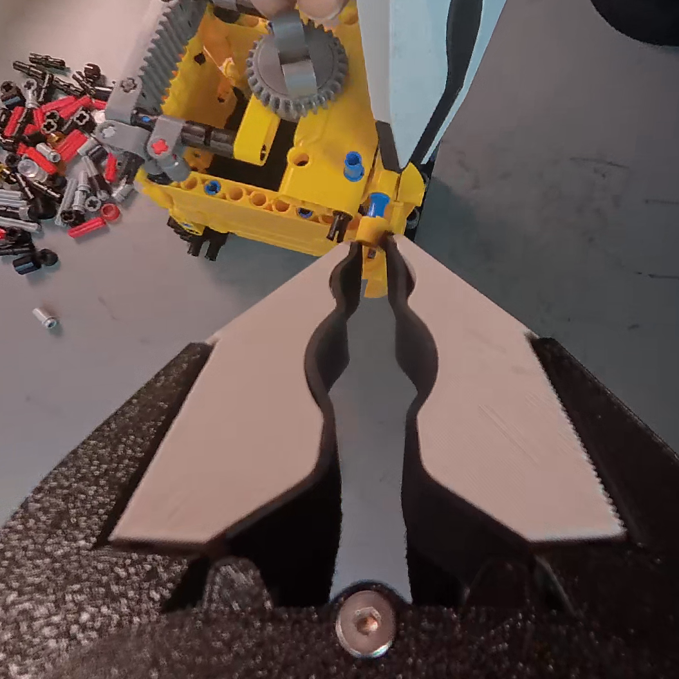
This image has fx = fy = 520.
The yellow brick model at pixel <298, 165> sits 151 mm from the camera.
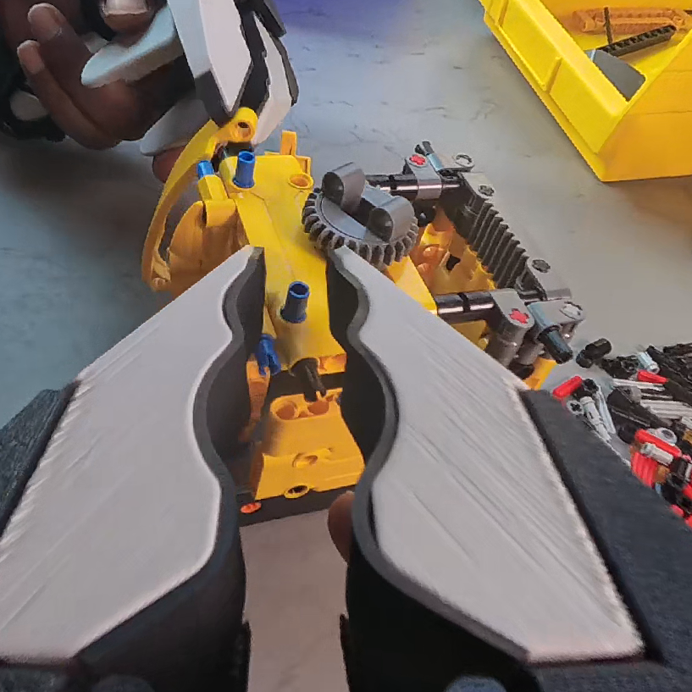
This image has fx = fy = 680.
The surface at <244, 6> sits 274 mm from the camera.
